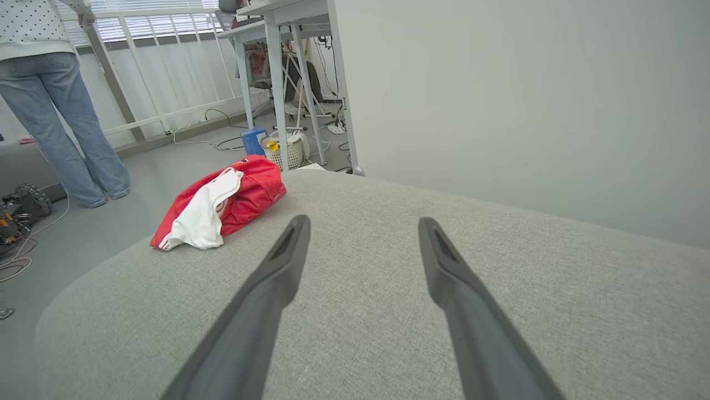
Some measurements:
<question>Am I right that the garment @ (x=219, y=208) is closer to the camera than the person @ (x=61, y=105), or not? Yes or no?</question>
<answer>yes</answer>
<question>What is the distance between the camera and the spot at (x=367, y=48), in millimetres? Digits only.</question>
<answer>624</answer>
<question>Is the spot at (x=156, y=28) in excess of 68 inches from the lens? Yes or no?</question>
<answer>yes</answer>
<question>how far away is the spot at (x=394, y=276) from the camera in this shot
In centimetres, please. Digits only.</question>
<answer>26.5</answer>
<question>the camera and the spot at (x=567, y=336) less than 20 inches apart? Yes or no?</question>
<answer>yes</answer>
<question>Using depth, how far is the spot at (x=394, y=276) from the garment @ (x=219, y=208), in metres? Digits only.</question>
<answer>0.242</answer>
